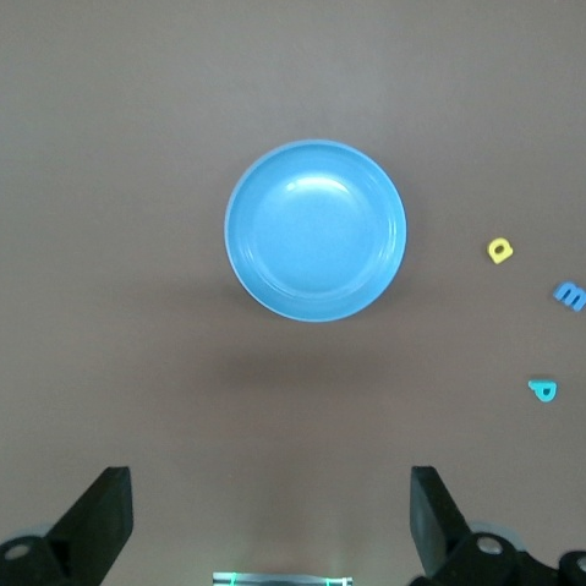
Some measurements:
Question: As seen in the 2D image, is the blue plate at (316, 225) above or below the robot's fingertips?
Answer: Above

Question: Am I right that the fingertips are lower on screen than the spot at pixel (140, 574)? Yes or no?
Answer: No

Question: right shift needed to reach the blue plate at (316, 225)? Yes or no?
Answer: Yes

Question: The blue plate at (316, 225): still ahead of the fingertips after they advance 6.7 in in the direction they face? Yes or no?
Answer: Yes

